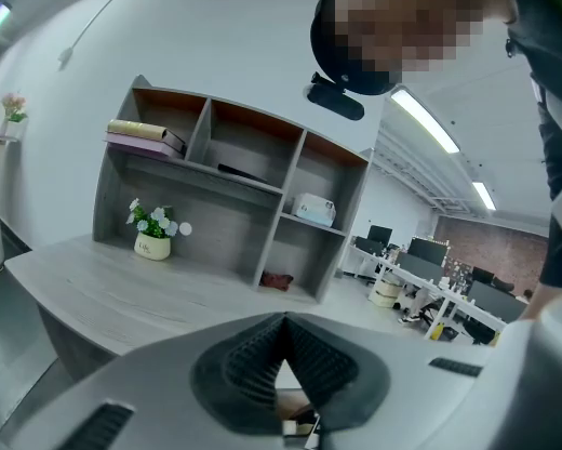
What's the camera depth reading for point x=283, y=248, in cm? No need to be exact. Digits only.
62

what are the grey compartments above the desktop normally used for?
Storing books and small items

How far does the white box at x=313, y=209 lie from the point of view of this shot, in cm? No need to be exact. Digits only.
53

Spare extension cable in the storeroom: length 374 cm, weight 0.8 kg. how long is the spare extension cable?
374 cm

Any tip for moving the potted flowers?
Grip the pot, not the flowers.

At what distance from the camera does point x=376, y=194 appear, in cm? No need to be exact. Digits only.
340

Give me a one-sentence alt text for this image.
Wrist-camera view of a grey desk with built-in shelves in a white-walled office, with the gripper in the foreground.

